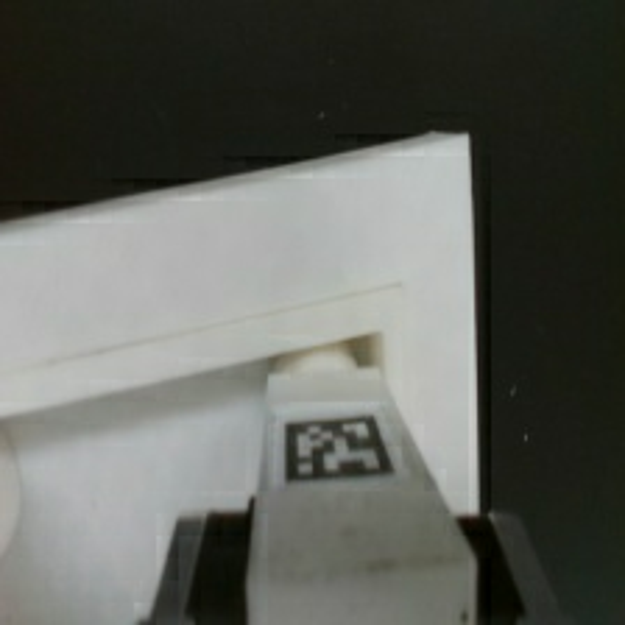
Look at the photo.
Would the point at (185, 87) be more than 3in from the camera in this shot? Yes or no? Yes
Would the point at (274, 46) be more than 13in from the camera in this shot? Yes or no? No
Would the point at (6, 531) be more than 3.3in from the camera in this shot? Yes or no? Yes
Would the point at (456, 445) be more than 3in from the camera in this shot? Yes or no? Yes
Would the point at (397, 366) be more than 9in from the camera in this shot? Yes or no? No
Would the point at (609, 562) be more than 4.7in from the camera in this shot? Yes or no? Yes
